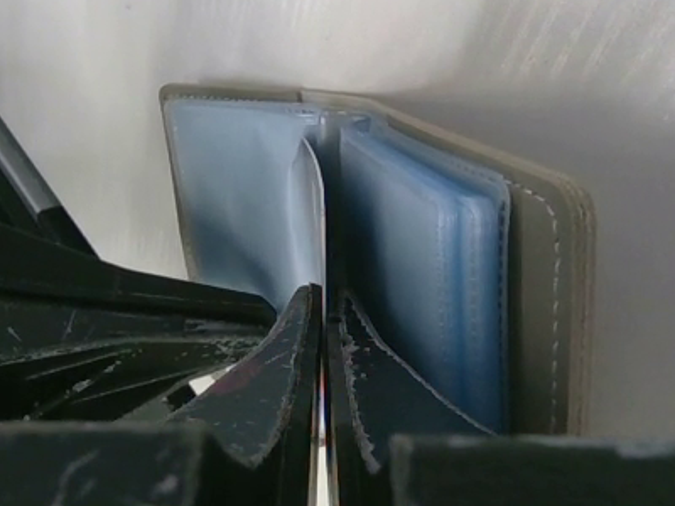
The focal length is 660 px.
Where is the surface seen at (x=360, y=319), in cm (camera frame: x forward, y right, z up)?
(12.0, 0.4, -1.2)

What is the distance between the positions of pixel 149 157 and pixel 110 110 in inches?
1.24

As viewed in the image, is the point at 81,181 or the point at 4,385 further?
the point at 81,181

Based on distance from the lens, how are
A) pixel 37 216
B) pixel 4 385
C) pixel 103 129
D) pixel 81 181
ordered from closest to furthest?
pixel 4 385 < pixel 103 129 < pixel 81 181 < pixel 37 216

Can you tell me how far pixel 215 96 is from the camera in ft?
0.62

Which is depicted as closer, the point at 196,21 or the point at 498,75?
the point at 498,75

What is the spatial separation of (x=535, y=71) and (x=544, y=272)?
3.5cm

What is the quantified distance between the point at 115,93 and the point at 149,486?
0.23 m

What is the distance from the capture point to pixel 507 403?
4.96 inches

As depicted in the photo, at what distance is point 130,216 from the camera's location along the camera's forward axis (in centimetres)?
26.4

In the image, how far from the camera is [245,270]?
0.658ft

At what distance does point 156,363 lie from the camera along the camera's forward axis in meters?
0.18

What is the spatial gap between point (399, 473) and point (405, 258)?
0.302ft

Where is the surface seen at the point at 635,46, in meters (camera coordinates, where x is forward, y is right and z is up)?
(0.099, 0.046, 0.032)

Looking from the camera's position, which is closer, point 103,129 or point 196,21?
point 196,21

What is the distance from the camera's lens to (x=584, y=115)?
0.358 feet

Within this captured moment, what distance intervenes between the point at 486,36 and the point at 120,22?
0.15 m

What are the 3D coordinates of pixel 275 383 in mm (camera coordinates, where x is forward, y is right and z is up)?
(91, -8, -18)

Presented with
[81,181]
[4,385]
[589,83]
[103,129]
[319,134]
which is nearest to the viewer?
[589,83]

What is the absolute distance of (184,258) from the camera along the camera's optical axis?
0.754 ft

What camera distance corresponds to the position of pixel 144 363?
0.18 meters

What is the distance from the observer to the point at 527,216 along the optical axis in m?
0.11
